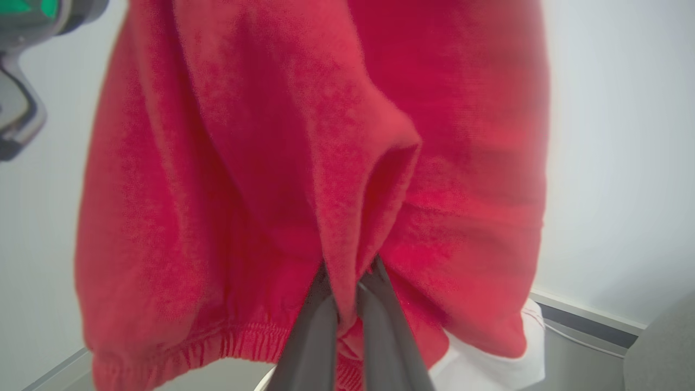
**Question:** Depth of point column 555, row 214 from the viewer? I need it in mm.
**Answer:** 509 mm.

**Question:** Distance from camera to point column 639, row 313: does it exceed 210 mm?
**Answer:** Yep.

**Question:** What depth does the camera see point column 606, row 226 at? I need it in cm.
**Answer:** 46.7 cm.

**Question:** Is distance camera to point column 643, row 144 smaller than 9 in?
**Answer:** Nope.

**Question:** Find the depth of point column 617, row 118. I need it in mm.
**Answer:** 390 mm.

